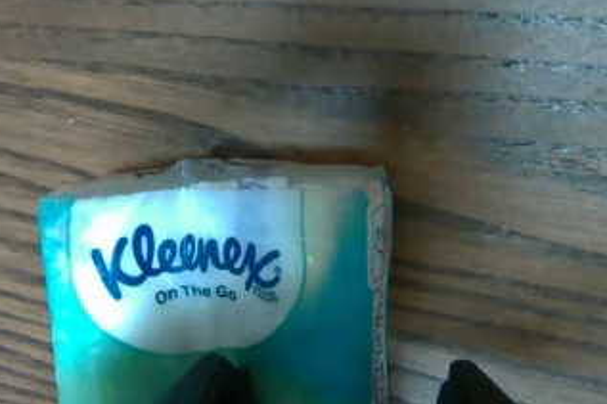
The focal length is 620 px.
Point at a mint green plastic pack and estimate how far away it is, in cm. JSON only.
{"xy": [215, 255], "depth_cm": 8.9}
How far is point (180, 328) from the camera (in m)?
0.09
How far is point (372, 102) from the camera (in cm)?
10.9
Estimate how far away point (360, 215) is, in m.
0.09
